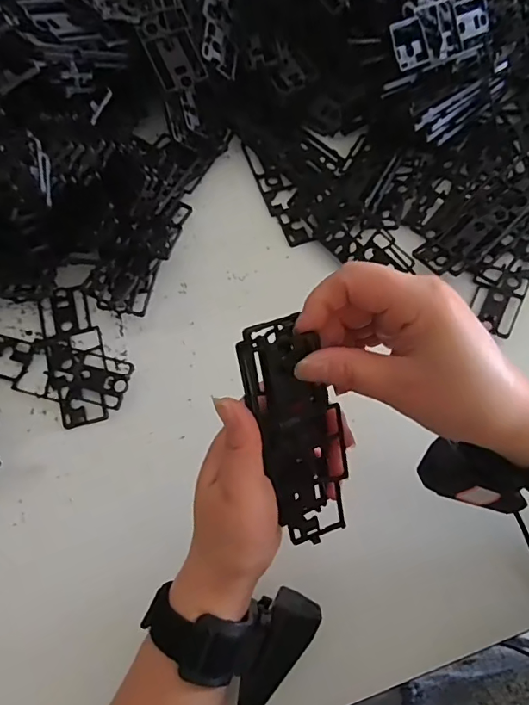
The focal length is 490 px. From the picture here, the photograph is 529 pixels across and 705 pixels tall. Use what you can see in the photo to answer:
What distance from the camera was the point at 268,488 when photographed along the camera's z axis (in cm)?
24.6

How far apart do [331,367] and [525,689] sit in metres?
0.215

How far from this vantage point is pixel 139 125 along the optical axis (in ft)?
1.655

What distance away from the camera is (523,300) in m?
0.412

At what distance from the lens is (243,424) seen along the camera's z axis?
0.236m

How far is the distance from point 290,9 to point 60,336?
0.352m

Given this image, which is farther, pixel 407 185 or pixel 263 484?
pixel 407 185

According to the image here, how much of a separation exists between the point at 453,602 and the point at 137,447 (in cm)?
28.0

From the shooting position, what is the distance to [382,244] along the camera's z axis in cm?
41.8

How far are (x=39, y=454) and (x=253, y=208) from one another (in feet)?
0.905

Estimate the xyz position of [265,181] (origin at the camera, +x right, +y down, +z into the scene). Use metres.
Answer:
(0.003, -0.151, 0.479)

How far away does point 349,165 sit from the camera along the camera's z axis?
47.5cm

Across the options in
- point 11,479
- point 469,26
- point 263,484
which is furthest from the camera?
point 469,26

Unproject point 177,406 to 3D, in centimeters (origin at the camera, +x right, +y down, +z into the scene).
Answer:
(-6.7, 4.5, 38.8)

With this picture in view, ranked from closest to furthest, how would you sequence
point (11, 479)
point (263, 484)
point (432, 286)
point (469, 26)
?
point (432, 286) < point (263, 484) < point (11, 479) < point (469, 26)

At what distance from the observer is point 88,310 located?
1.410ft

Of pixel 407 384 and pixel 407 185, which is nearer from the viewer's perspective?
pixel 407 384

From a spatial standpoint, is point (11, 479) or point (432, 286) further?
point (11, 479)

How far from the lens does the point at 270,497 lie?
0.247 m

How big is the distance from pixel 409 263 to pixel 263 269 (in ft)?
0.404

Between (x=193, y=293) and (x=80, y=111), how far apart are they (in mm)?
151

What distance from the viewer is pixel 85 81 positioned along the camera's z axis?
1.374 feet

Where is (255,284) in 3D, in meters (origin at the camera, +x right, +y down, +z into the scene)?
(-0.006, -0.054, 0.436)
